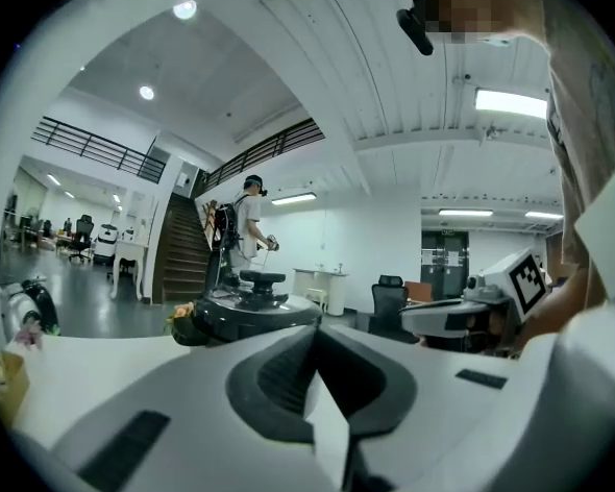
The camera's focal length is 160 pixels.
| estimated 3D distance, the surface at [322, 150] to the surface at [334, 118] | 0.88m |
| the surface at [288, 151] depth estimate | 2.67m |
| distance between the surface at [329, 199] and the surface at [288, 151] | 1.39m |
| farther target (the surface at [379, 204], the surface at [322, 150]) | the surface at [379, 204] |
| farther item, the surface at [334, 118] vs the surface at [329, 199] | the surface at [329, 199] |
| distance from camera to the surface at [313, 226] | 3.60m |
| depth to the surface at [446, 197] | 2.66m |
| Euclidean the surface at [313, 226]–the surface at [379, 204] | 1.53m |
